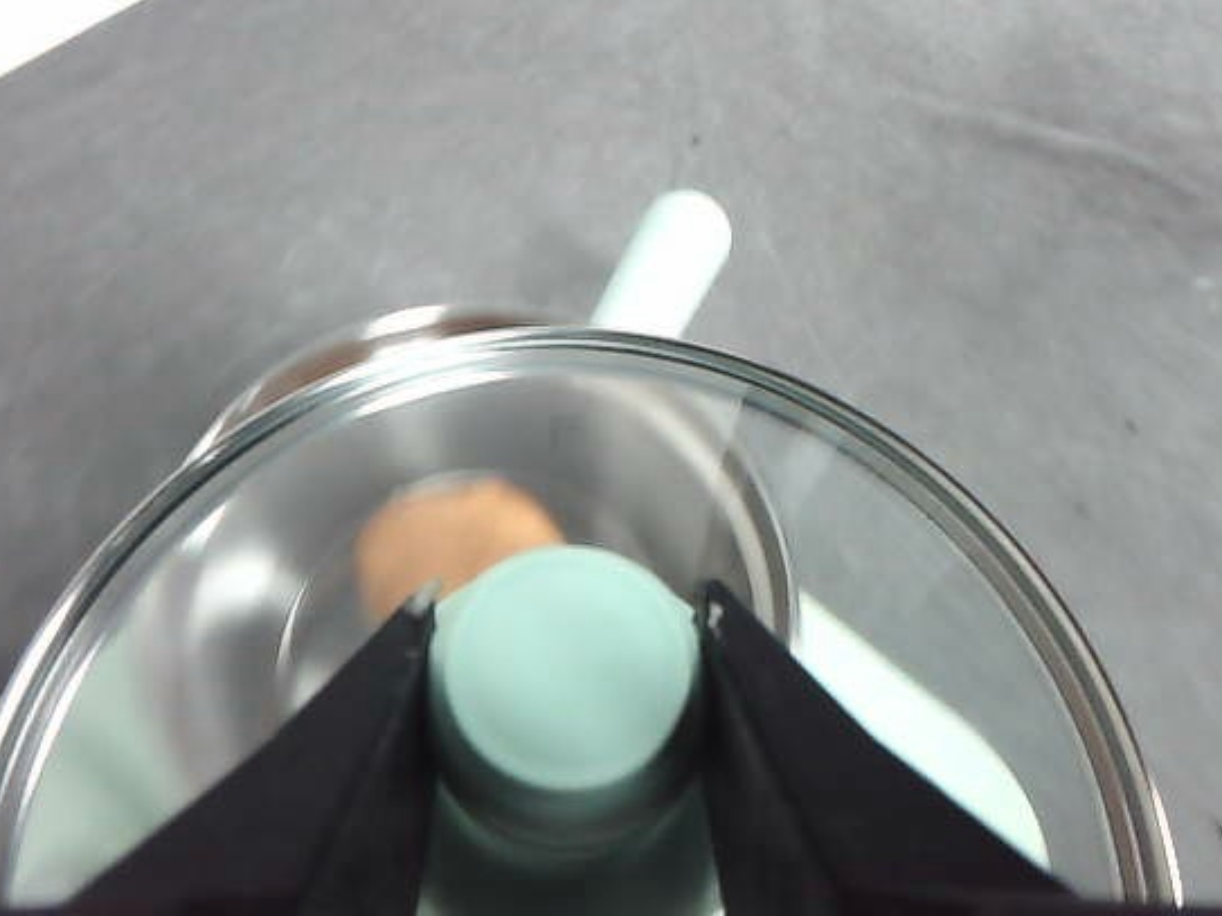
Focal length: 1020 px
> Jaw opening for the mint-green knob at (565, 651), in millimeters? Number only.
26
